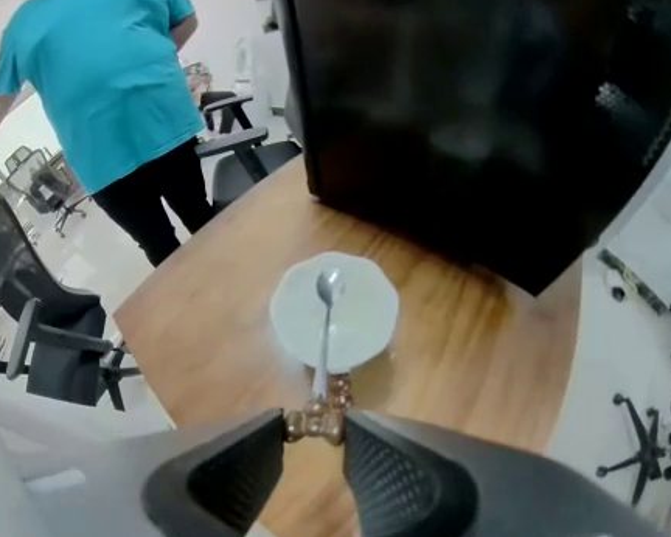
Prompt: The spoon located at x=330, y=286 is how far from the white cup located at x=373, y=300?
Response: Straight line: 4.3 cm.

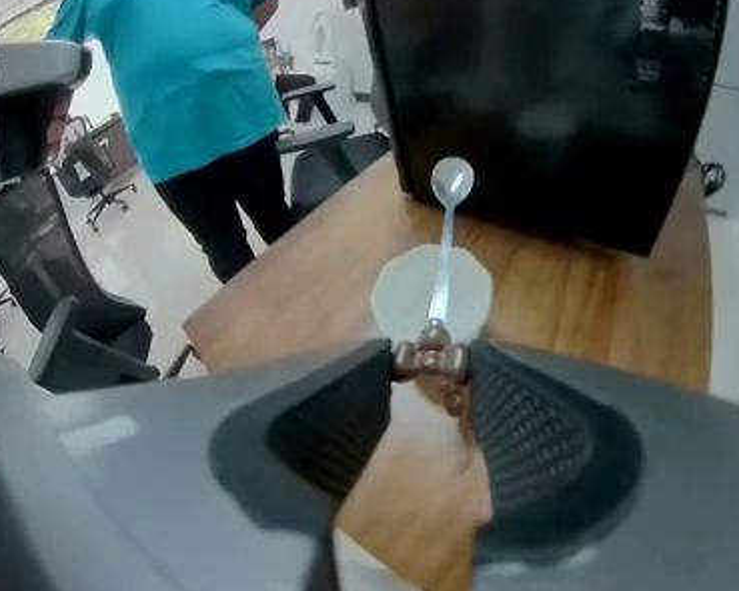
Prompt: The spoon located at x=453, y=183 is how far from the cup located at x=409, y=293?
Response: Straight line: 13.8 cm.

